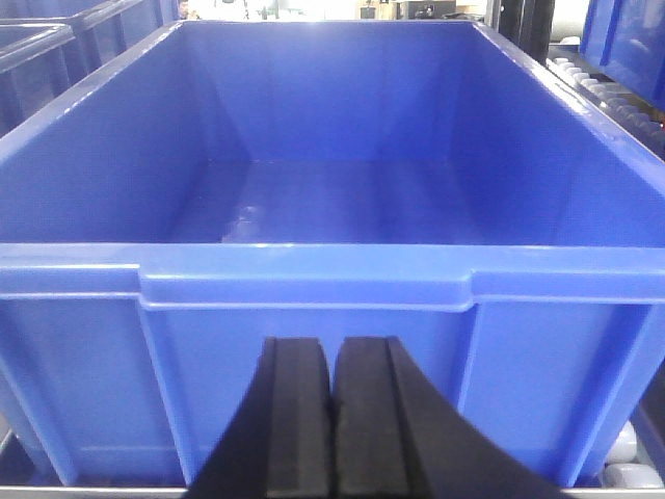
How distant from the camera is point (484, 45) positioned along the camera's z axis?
522 mm

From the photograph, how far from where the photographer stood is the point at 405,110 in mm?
623

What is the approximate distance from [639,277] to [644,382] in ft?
0.255

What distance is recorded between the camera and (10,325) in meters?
0.219

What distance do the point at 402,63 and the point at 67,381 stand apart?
0.488 m

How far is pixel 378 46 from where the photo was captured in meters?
0.587

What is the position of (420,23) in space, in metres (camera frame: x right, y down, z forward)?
(0.098, -0.233, 0.578)

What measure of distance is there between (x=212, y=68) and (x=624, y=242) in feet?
1.581

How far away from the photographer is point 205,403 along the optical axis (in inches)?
9.56

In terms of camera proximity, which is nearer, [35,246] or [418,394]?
[418,394]

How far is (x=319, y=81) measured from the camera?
0.606 m

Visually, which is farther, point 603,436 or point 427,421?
point 603,436

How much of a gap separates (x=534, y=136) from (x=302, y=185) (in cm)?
28.2

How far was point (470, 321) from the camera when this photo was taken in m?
0.211

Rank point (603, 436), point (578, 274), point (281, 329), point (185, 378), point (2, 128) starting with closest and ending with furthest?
point (578, 274)
point (281, 329)
point (185, 378)
point (603, 436)
point (2, 128)

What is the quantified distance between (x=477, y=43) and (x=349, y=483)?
553 mm

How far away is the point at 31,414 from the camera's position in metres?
0.246

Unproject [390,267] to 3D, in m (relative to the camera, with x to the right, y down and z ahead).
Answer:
(0.021, 0.013, 0.192)

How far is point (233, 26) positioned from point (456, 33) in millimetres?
250

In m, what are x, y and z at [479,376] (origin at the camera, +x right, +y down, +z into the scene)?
(0.066, 0.066, 0.234)

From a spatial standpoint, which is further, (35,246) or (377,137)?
(377,137)

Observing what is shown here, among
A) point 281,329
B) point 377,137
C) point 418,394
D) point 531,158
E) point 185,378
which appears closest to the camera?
point 418,394

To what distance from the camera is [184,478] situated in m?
0.279
